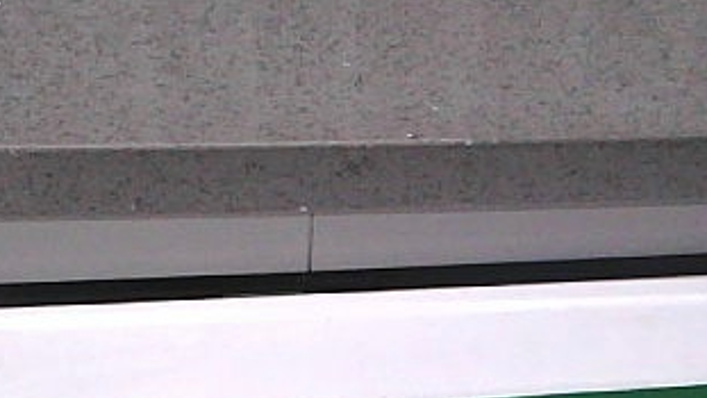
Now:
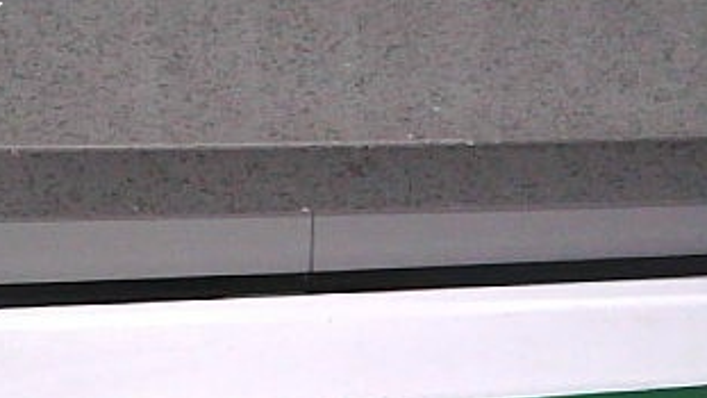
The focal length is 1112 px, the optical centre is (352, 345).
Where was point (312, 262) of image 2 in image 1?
[310, 262]
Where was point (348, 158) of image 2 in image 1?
[347, 157]
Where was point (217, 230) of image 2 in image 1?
[215, 230]
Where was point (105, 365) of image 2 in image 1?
[103, 364]
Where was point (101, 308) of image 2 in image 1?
[99, 307]
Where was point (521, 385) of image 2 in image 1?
[519, 384]
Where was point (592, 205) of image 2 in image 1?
[589, 205]
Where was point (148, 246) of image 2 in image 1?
[147, 246]
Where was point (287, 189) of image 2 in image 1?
[285, 189]
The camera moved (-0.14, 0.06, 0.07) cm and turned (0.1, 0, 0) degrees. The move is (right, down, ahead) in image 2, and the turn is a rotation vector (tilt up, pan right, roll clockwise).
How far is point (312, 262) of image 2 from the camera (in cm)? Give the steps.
Match in image 1: (310, 262)
Lens distortion: small
Corrected for the turn = (310, 262) rotated by (-0.1, 0, 0) degrees = (310, 264)
Parallax in x = 310 - 312 = -2 px, too small to triangulate
Depth ~ 58.9 cm
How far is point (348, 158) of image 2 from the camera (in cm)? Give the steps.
Match in image 1: (347, 157)
Lens distortion: small
Corrected for the turn = (347, 157) rotated by (-0.1, 0, 0) degrees = (347, 159)
Parallax in x = 347 - 348 = -1 px, too small to triangulate
Depth ~ 53.9 cm
